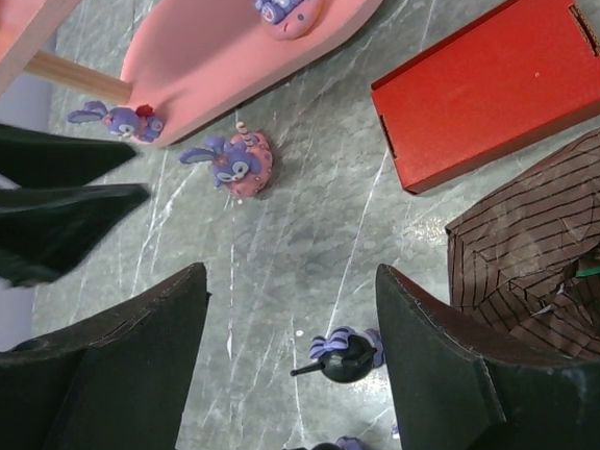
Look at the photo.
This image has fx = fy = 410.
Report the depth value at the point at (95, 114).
16.1 in
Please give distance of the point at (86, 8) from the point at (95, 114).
16.6 in
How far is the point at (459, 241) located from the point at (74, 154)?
9.8 in
